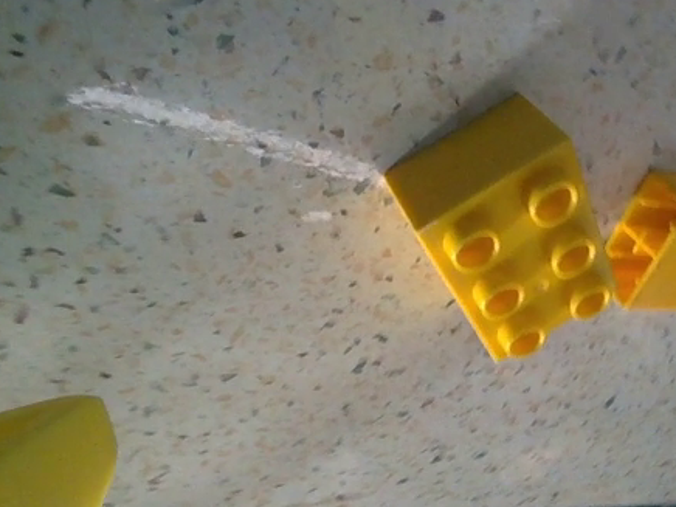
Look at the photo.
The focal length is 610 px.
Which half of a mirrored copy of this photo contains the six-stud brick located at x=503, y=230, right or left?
left
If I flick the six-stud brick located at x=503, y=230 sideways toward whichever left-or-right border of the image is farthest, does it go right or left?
left
